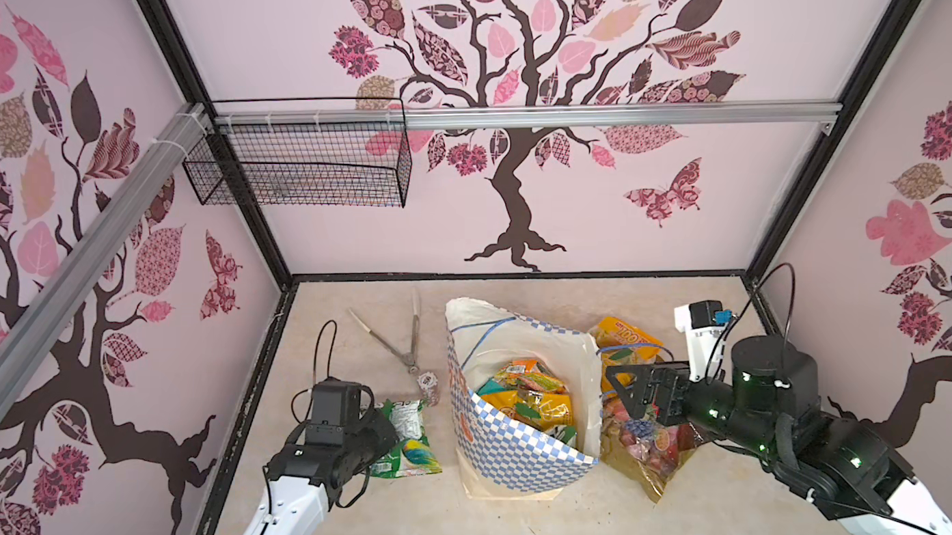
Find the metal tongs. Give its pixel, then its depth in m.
(412, 365), 1.057 m
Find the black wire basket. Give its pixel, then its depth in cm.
(286, 166), 124.1 cm
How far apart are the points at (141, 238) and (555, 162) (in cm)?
76.6
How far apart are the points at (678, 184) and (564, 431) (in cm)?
64.1
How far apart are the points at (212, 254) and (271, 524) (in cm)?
67.9
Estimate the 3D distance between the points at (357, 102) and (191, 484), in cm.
77.5
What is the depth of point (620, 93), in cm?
93.4
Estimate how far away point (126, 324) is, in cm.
75.8
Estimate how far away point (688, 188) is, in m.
1.116
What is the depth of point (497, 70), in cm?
89.7
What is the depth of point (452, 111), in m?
0.951
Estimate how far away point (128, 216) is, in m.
0.712
